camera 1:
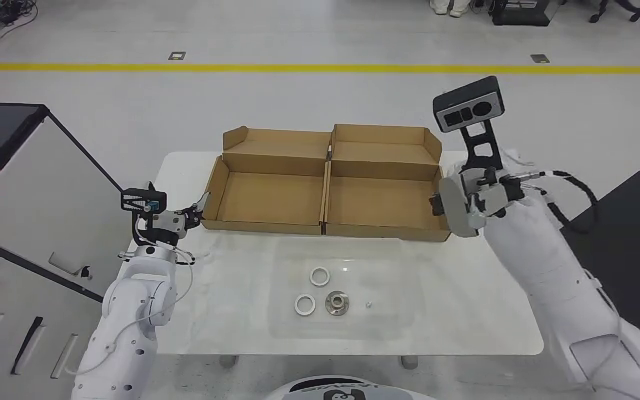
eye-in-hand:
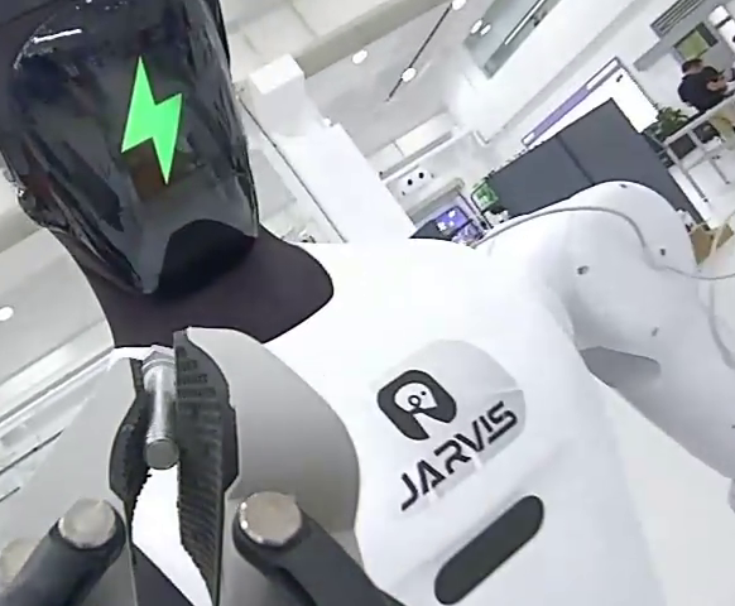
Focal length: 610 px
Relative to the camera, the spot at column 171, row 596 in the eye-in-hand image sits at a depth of 26 cm.
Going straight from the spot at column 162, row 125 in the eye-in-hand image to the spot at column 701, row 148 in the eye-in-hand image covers 541 cm.
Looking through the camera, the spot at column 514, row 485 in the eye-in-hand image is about 29 cm away.
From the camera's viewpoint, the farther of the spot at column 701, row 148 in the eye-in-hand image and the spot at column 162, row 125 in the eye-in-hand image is the spot at column 701, row 148 in the eye-in-hand image.
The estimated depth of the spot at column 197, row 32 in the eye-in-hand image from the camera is 33 cm.
